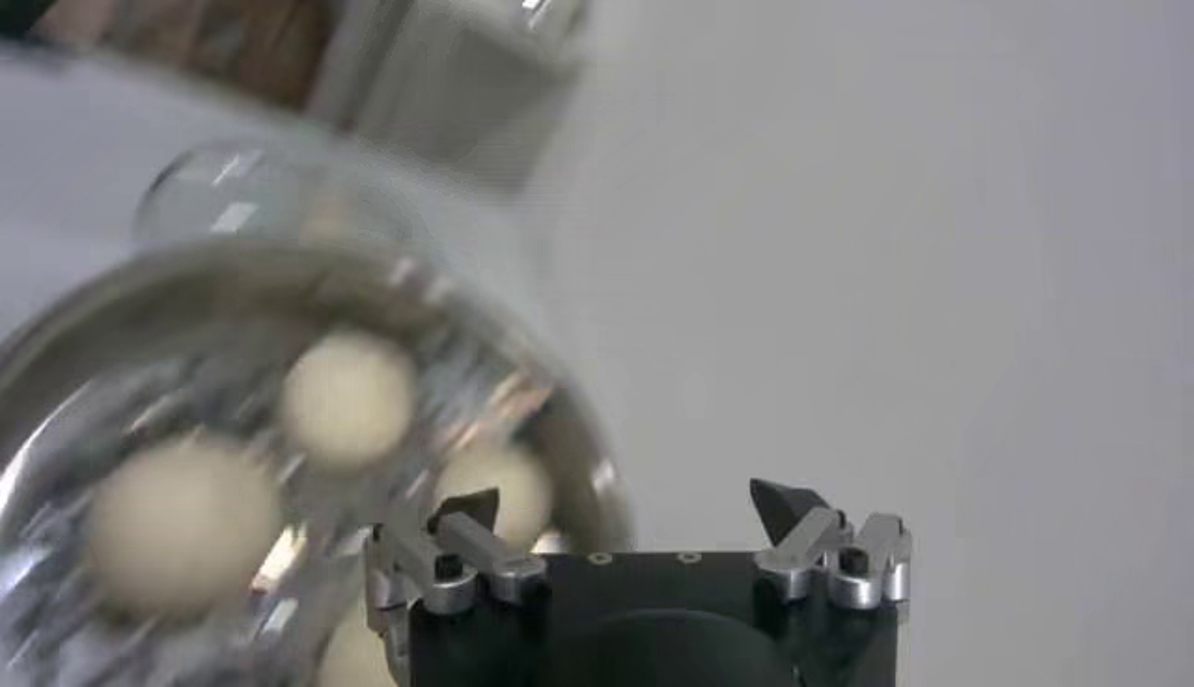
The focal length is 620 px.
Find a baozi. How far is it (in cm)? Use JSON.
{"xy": [349, 396], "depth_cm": 34.8}
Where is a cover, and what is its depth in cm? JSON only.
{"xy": [243, 189], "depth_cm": 63.0}
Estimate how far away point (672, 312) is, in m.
0.666
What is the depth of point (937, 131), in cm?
47.9
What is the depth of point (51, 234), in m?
0.492
